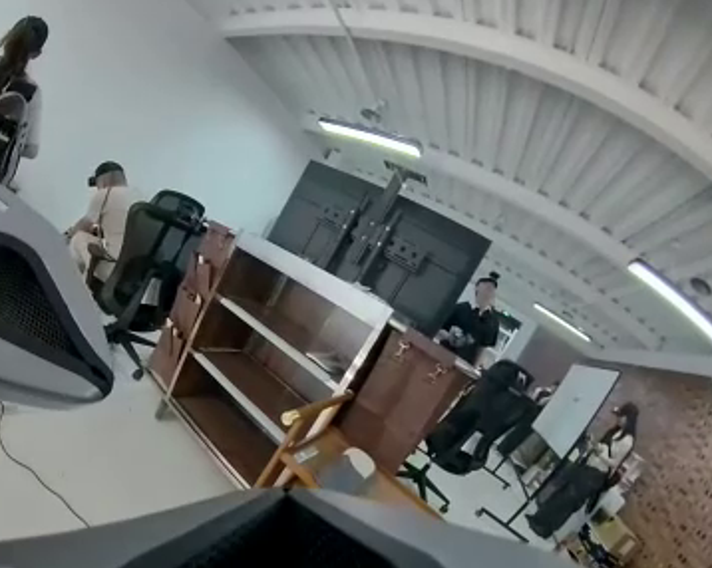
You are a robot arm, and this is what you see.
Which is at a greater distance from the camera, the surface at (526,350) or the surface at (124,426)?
the surface at (526,350)
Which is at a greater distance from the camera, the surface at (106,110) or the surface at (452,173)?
the surface at (452,173)
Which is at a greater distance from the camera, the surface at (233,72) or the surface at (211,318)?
the surface at (233,72)
